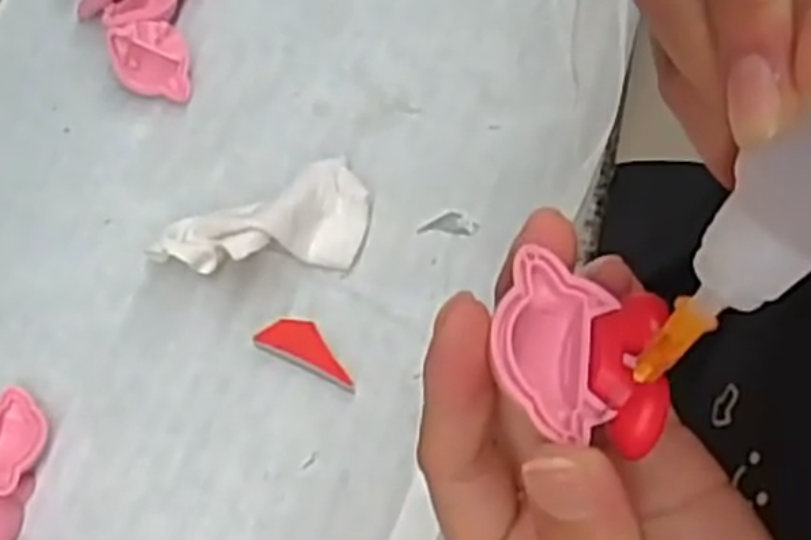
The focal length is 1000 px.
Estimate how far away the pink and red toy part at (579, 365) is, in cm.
18.7
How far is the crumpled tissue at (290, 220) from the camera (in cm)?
36.6
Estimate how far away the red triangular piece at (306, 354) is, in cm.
35.5
